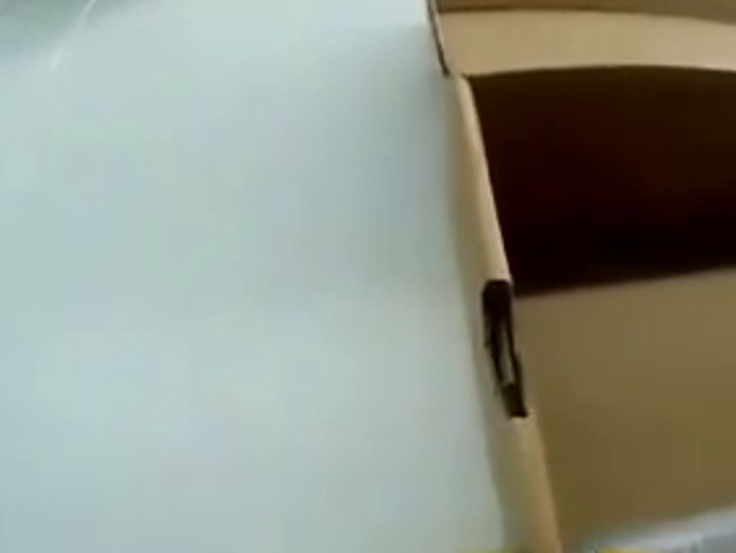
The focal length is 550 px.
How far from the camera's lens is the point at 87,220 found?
26.0 cm

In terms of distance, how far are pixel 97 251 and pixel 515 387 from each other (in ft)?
0.725

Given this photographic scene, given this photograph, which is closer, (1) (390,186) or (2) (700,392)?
(2) (700,392)

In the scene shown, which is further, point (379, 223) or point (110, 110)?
point (110, 110)

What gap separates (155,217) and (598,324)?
0.204 meters

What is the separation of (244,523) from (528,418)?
128 millimetres

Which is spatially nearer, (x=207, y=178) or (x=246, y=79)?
(x=207, y=178)

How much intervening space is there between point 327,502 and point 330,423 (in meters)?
0.028

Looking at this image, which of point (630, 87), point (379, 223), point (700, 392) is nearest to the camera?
point (630, 87)

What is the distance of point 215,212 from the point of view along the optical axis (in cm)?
24.5

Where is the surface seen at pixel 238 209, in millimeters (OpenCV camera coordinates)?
(-59, -29, 243)

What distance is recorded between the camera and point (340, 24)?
0.297 meters

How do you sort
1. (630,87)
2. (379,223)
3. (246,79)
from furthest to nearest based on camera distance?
(246,79)
(379,223)
(630,87)

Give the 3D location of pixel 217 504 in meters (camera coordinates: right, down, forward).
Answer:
(-0.060, 0.079, 0.186)

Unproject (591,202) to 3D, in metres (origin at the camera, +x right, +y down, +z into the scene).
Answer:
(0.075, -0.026, 0.177)

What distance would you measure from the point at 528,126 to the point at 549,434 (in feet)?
0.329

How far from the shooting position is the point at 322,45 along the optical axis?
0.289 metres

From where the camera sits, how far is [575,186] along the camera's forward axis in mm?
171

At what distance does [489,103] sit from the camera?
0.146 metres

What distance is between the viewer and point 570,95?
142 millimetres

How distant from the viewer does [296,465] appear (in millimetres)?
187

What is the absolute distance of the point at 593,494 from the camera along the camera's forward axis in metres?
0.159

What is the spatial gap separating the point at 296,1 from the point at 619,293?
0.263 m
